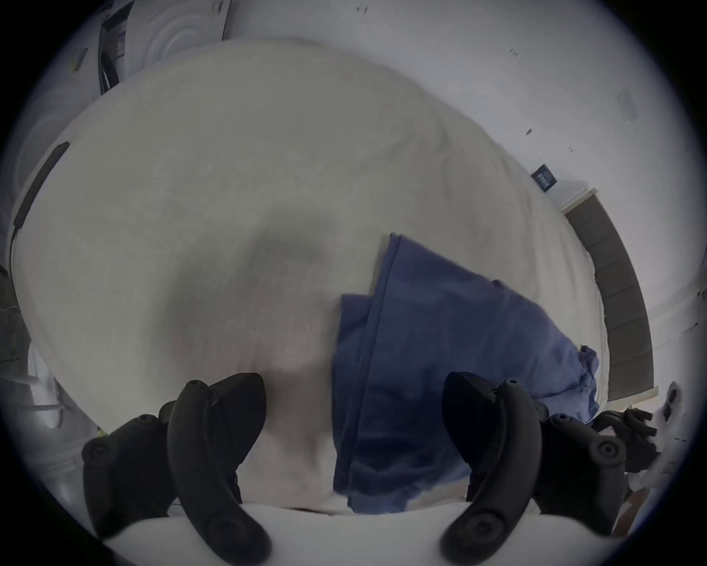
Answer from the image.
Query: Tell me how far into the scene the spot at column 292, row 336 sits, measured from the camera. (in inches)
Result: 4.1 inches
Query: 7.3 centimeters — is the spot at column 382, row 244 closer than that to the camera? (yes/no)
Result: no
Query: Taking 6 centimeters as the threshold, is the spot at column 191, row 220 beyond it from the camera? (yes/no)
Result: yes
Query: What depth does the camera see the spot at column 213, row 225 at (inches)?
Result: 4.0 inches
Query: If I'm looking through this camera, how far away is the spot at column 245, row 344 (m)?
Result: 0.093 meters
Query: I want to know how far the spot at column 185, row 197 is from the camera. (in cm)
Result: 10.0 centimeters
